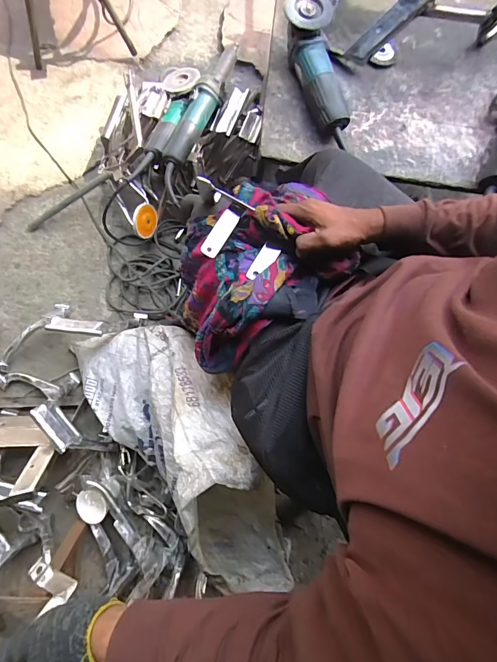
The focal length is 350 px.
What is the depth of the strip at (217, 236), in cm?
52.1
